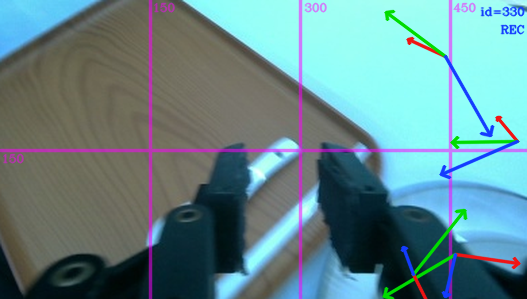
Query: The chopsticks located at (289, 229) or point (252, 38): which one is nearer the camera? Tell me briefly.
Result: Should be the chopsticks located at (289, 229).
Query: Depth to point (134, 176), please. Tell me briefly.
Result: It's about 24.7cm away.
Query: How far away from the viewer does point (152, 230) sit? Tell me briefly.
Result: Roughly 22.4cm from the viewpoint.
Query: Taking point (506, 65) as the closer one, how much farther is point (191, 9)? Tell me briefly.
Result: That's about 6.4cm.
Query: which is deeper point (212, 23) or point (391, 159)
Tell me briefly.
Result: It's point (212, 23).
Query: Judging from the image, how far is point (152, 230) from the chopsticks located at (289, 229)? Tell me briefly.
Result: I'd say 10.6cm.
